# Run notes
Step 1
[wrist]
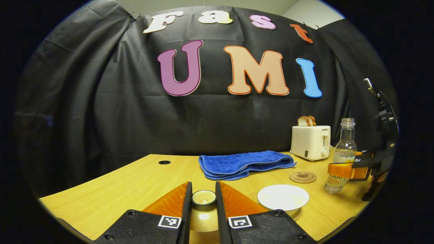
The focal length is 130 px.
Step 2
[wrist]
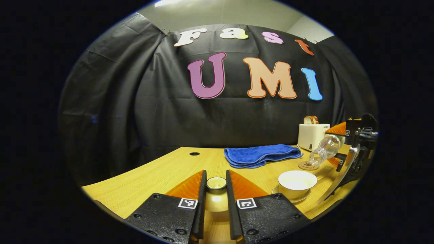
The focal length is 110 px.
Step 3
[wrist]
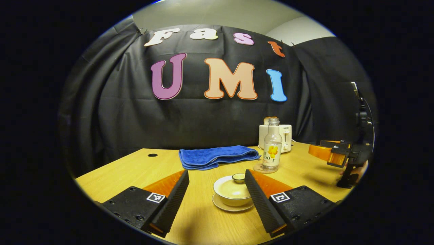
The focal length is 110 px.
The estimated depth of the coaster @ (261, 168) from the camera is 13 in.
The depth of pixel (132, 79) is 20 in.
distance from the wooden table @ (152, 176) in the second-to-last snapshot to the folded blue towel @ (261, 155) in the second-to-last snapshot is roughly 16 in
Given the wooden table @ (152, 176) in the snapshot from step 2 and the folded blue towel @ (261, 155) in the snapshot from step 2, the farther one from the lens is the folded blue towel.
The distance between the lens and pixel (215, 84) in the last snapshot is 24 in.
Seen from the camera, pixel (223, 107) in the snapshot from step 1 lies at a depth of 25 in.
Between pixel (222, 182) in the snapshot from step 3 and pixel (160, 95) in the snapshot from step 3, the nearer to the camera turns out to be pixel (222, 182) in the snapshot from step 3.
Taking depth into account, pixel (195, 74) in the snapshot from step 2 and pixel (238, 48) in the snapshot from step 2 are 15 in apart.
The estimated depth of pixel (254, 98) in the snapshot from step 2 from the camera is 23 in.
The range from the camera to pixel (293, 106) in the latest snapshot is 25 in.
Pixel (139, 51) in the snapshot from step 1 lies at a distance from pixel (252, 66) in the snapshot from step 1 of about 27 in.
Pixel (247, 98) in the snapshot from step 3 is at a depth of 25 in.
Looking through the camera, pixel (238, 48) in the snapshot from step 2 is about 23 in away.
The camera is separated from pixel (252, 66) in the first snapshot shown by 23 in.
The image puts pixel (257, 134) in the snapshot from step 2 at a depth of 24 in.
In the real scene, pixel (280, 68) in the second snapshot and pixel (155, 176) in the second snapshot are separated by 35 in, point to point.
